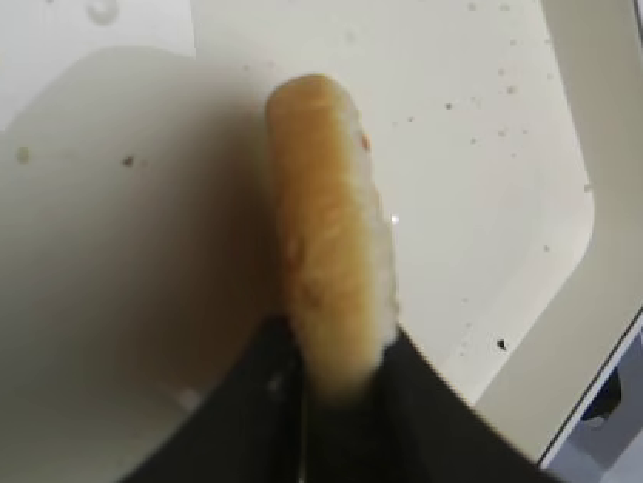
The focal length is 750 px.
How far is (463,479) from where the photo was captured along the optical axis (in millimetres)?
73

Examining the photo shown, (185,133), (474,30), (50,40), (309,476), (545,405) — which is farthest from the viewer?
(545,405)

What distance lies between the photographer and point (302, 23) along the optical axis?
0.164 m

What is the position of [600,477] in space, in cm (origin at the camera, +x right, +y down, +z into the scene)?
(18.0, 15.1, 49.8)

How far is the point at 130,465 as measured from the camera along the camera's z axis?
0.165 meters

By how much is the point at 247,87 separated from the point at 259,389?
8.3 centimetres

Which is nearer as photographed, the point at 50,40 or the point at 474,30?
the point at 50,40

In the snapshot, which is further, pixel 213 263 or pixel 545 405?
pixel 545 405

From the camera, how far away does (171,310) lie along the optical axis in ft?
0.530

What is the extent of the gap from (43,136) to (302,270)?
0.197ft

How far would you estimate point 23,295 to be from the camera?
13.9cm

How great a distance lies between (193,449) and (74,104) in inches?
3.11

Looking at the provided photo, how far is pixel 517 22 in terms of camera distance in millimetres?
213

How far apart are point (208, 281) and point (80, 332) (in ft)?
0.096

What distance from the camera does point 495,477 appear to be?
7.4 cm

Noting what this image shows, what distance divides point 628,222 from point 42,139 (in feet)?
0.671

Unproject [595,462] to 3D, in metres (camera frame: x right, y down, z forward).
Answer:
(0.178, 0.142, 0.500)

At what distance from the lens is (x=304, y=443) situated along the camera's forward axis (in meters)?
0.108

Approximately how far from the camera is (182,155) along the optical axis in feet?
0.502

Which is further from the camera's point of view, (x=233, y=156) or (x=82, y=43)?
(x=233, y=156)

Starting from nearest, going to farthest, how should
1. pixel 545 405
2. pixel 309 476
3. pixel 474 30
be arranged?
pixel 309 476 → pixel 474 30 → pixel 545 405

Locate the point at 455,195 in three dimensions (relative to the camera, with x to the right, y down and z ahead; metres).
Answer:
(0.038, -0.013, 0.215)

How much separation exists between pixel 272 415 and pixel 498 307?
0.554ft
